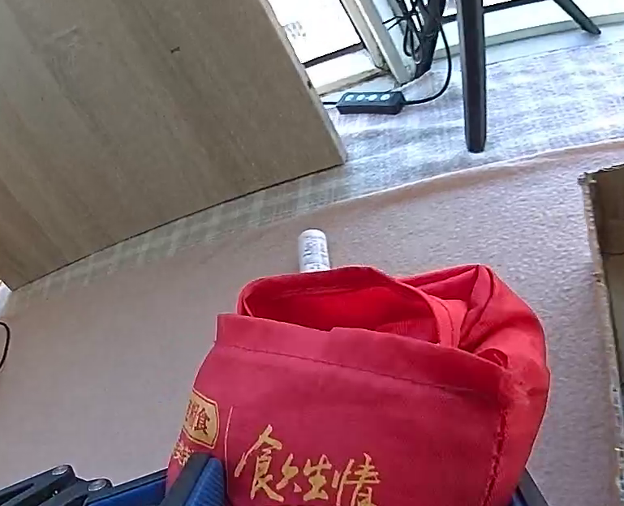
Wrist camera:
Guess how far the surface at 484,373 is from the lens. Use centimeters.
8.7 cm
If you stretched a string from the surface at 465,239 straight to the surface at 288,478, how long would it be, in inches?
9.5 in
